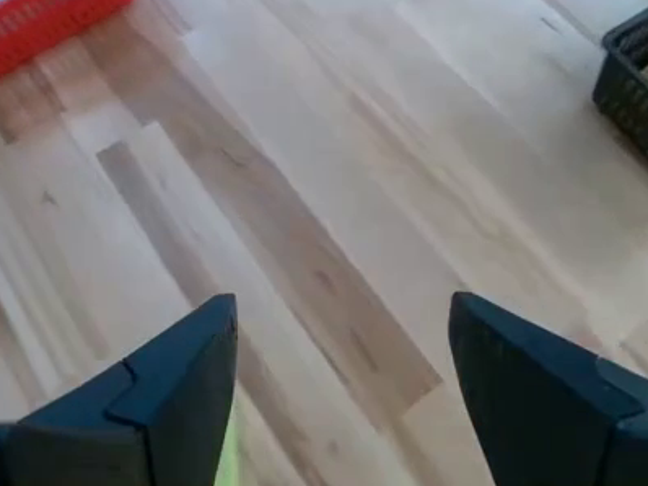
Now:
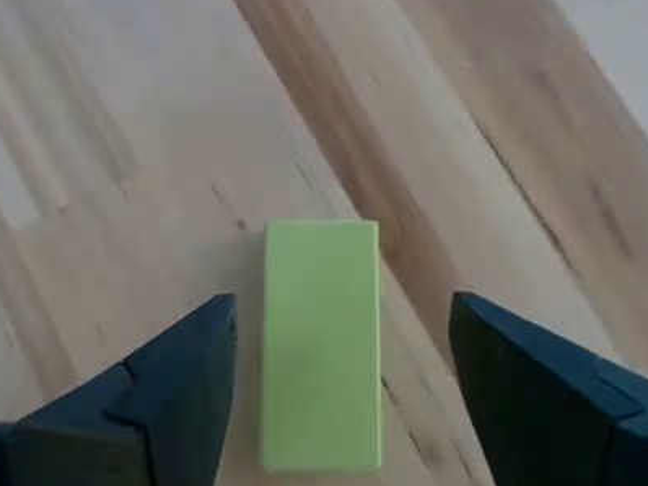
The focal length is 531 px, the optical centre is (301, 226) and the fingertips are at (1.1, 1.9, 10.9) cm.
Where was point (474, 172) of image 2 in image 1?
[286, 328]
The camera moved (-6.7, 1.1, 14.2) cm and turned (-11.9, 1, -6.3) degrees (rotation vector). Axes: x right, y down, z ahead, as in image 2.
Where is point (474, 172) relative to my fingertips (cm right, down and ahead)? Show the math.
Match in image 1: (286, 328)
Lens distortion: small
With the camera's turn undone = (286, 328) rotated by (11.9, -1, 6.3) degrees = (272, 214)
Disparity in x = 272 - 474 = -202 px
Pixels from centre = 272 - 301 = -29 px
Depth = (focal length · move right - pixels from centre · move ahead) / disparity = (531 · (-6.7) - (-29) · 14.2) / (-202) = (-3557.7 - (-411.8)) / (-202) = -3145.9 / (-202) = 15.6 cm
Right of the camera = (x - centre x) · depth / focal length = (474 - 301) · 15.6 / 531 = 5.1 cm
Down from the camera = (y - centre y) · depth / focal length = (172 - 226) · 15.6 / 531 = -1.6 cm
From the fingertips = (right, down, depth) - fingertips = (5.1, -1.6, 15.6) - (1.1, 1.9, 10.9) = (4.0, -3.5, 4.7) cm
Between the fingers? no
